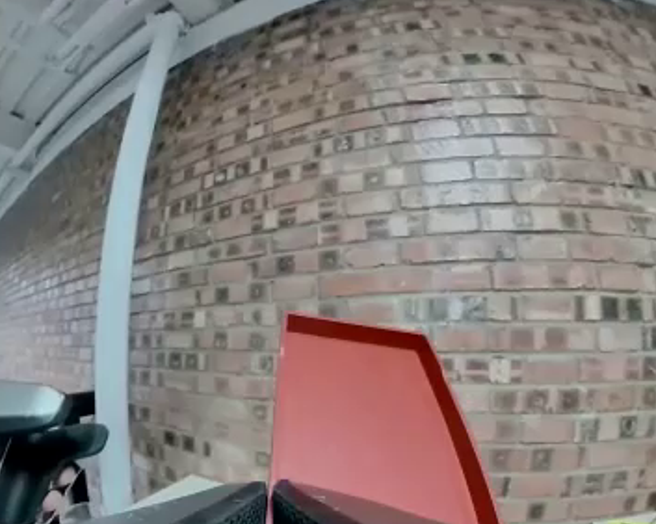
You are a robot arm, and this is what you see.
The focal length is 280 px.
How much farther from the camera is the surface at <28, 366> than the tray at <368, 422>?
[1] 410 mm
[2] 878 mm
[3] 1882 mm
[2]

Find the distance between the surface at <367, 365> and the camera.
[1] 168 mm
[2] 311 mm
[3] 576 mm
[1]

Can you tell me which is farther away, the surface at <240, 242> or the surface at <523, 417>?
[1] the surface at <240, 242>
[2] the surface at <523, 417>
[1]

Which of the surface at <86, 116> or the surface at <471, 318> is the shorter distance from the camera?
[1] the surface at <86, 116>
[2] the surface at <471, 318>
[2]

